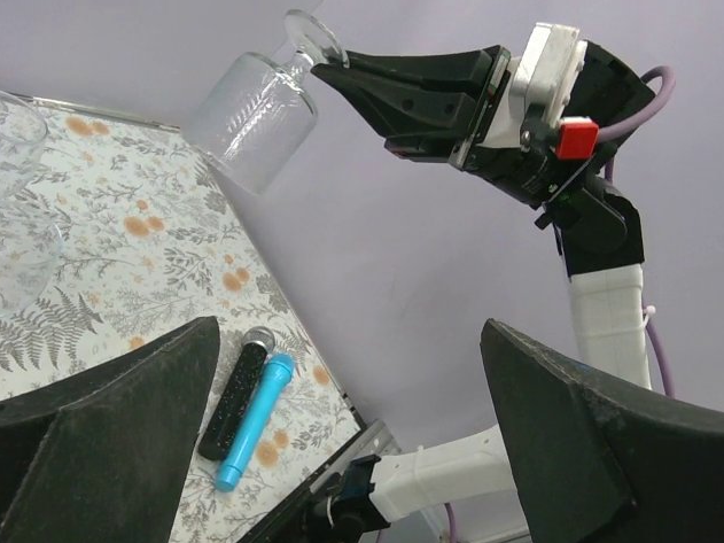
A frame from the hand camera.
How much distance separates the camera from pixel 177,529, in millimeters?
around 495mm
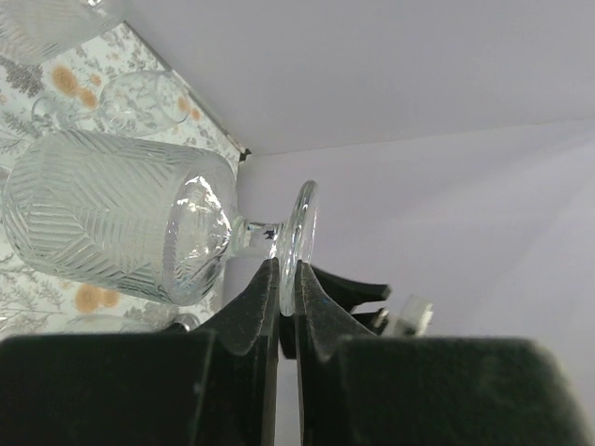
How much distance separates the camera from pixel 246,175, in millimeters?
around 1068mm
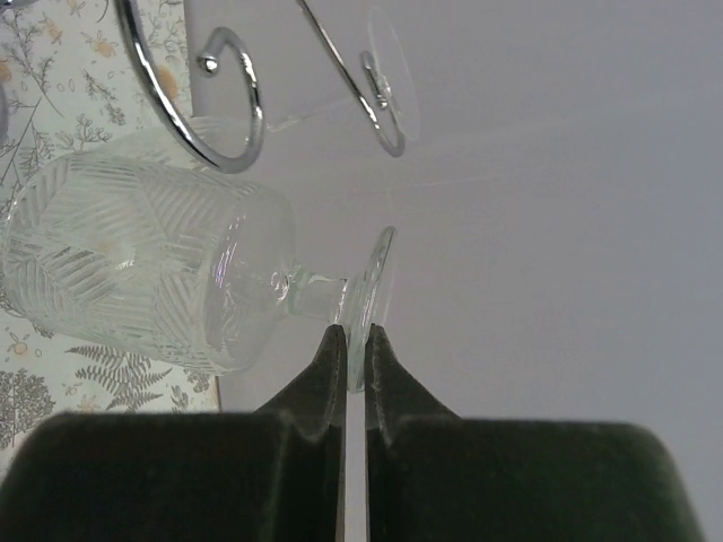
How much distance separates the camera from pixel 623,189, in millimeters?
around 348mm
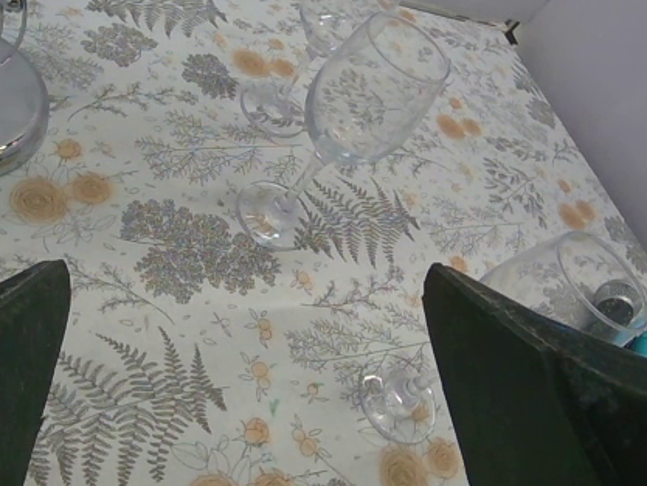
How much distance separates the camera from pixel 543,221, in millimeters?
around 731mm
